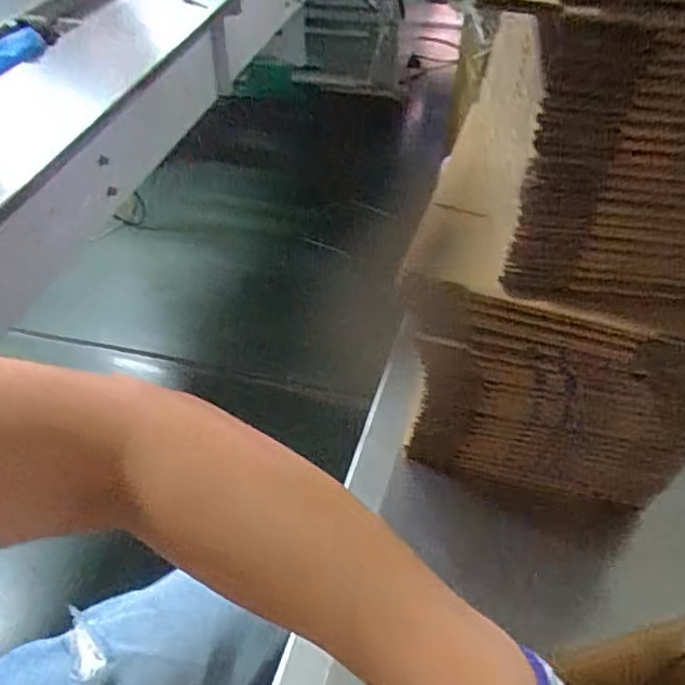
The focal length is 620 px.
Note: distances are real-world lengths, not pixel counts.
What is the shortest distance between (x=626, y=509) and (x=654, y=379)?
0.543 feet

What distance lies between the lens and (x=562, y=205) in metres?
0.38

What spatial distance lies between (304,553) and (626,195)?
0.916ft

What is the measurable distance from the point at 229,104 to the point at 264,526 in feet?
6.72

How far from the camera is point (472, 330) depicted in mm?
447

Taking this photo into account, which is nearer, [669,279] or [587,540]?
[669,279]

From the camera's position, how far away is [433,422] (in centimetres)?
51.9

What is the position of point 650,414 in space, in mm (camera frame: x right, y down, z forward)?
(223, 52, 455)

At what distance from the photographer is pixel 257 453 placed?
10.36 inches

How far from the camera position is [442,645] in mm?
234

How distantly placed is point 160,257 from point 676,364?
6.027 ft

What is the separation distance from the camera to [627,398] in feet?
1.47

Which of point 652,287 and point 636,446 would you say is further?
point 636,446

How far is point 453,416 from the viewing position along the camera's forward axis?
507mm

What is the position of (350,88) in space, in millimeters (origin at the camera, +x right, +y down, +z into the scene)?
(24, -798, 1975)

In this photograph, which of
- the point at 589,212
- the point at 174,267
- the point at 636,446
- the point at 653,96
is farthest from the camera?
the point at 174,267

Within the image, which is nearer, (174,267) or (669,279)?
(669,279)

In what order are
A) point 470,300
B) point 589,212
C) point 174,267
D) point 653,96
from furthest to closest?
point 174,267, point 470,300, point 589,212, point 653,96

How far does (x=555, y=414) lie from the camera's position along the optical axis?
18.86 inches

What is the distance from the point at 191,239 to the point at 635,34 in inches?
72.65

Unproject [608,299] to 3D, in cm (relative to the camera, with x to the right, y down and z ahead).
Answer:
(17.3, -2.7, 41.1)

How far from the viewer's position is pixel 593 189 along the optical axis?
0.37m

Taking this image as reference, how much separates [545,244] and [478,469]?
22.8 centimetres
